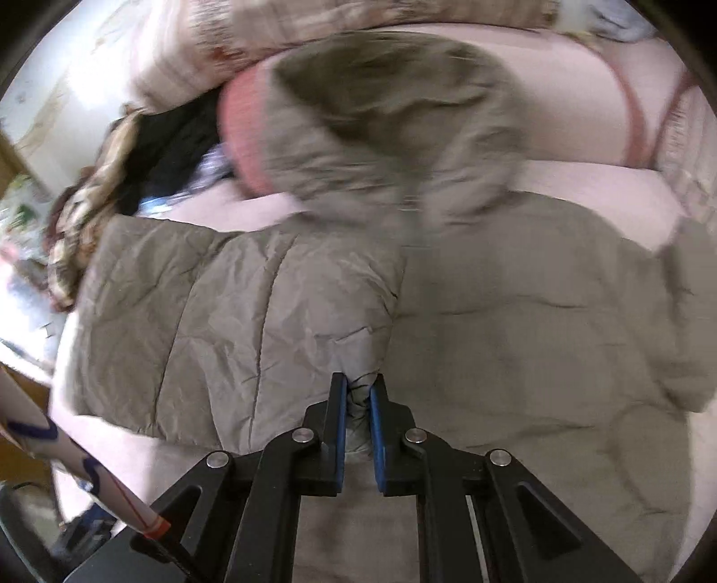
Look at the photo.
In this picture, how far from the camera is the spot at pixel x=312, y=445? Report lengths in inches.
2.8 in
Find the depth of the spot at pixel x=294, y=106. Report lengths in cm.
21.3 cm
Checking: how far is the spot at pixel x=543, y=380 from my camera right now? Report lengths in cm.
16.9 cm
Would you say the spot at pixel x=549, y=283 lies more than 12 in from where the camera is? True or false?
false
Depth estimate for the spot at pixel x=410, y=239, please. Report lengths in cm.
25.0 cm
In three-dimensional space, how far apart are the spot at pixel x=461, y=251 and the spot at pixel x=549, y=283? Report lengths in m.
0.088 m
